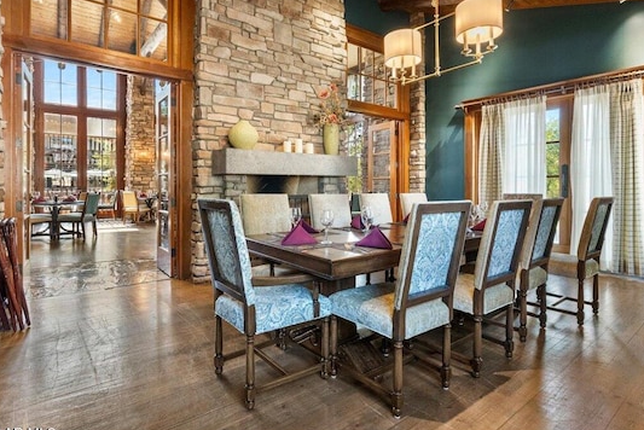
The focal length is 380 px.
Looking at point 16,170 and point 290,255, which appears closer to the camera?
point 290,255

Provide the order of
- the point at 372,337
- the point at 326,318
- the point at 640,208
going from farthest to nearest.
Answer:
1. the point at 640,208
2. the point at 372,337
3. the point at 326,318

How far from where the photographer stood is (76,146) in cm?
1080

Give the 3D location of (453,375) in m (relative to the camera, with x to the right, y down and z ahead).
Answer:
(0.73, 0.89, 2.17)

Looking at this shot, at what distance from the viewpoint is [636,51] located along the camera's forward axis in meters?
4.19

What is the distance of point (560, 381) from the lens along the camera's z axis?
6.86 ft

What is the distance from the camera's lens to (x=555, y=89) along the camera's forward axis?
4728mm

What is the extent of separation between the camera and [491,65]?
5.42 metres

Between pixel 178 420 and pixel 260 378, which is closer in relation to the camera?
pixel 178 420

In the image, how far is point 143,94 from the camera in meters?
11.0

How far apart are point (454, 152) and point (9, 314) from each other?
5.63 meters

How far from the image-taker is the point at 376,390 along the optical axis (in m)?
1.89

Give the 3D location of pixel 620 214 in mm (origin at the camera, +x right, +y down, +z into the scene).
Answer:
(3353, -12, 4307)

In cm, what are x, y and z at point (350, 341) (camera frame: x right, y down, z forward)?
(19, 83, 256)

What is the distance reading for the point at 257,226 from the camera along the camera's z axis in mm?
3178

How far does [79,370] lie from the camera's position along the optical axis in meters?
2.20

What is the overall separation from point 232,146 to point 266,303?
8.74 ft

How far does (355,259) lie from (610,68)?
4430 millimetres

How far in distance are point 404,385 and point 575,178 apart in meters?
3.94

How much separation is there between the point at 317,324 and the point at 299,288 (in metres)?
0.22

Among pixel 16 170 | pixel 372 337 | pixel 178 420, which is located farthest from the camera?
pixel 16 170

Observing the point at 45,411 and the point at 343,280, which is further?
the point at 343,280

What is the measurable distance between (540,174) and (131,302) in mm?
4898
